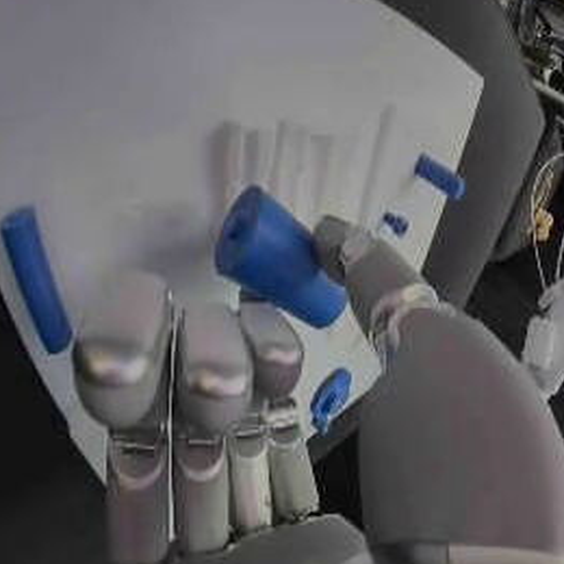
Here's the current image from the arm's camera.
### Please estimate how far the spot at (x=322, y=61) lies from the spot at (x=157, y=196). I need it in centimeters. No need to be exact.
10

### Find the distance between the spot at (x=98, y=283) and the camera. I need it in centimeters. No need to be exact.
13

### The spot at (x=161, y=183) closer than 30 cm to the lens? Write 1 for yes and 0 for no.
1

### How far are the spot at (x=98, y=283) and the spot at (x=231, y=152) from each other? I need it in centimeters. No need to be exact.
8

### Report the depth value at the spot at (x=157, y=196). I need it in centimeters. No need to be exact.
13

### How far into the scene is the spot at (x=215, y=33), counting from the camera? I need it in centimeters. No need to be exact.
11

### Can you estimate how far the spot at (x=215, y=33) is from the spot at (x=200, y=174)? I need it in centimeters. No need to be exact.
5

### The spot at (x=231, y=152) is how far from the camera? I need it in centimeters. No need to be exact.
14

